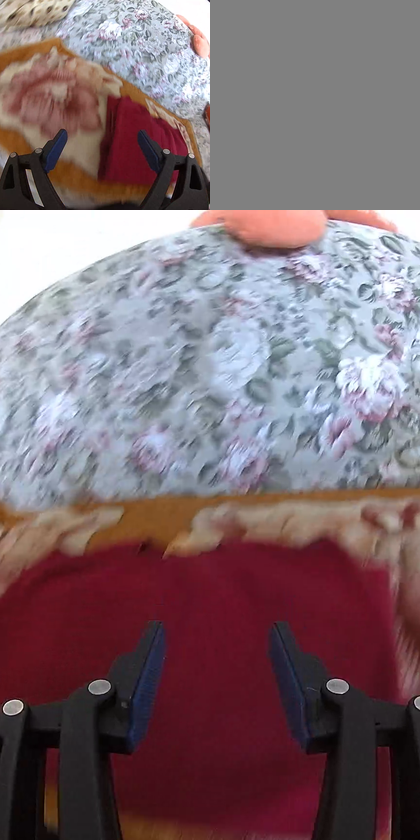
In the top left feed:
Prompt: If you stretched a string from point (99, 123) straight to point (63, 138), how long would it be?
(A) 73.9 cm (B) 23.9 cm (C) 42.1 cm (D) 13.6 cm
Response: (D) 13.6 cm

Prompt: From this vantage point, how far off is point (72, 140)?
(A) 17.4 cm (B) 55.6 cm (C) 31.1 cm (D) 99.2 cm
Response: (A) 17.4 cm

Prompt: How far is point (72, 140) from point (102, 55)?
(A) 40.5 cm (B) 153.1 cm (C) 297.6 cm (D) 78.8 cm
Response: (A) 40.5 cm

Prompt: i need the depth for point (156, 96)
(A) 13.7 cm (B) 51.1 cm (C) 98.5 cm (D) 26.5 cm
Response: (B) 51.1 cm

